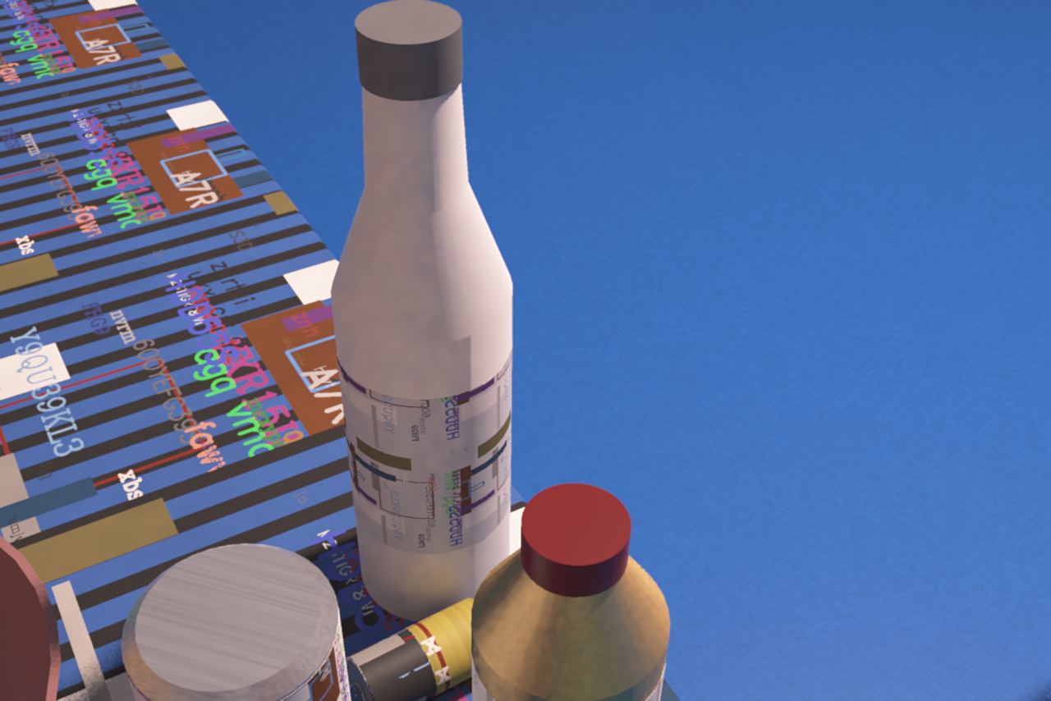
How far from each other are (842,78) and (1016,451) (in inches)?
43.61

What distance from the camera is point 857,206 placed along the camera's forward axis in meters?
2.086

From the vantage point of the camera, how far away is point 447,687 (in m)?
0.425

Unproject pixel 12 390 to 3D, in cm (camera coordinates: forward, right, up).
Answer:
(55.9, -24.1, -1.9)

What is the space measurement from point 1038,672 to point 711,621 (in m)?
0.365

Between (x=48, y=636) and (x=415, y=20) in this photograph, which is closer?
(x=415, y=20)

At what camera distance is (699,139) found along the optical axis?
2.263 m

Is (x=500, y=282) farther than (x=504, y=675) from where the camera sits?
Yes

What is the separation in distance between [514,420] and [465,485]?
4.038ft

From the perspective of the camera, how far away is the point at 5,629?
1.358ft

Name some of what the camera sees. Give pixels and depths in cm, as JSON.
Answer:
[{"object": "battery", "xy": [416, 658], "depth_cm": 41.6}]

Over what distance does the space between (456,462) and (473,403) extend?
0.025 metres

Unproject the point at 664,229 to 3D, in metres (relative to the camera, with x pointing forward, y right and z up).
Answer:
(2.021, 0.236, 0.206)

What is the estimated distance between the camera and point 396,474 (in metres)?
0.409

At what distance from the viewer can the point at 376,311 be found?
37.0cm

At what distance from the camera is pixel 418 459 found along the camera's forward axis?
0.402 m

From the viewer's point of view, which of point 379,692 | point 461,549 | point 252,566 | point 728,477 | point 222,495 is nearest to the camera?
point 252,566

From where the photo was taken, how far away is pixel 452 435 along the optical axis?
0.398 meters
